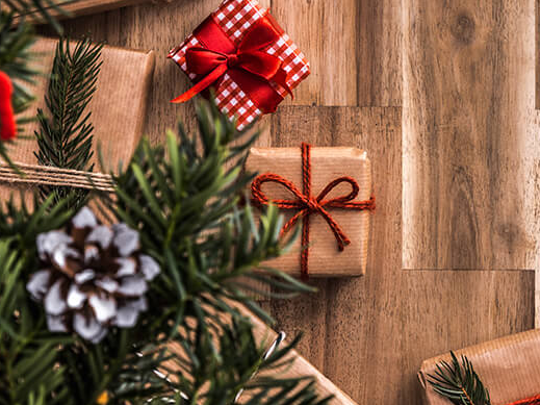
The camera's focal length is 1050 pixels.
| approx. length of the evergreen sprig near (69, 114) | 10 cm |
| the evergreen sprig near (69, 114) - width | 3 cm |
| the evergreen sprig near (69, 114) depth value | 67 cm |
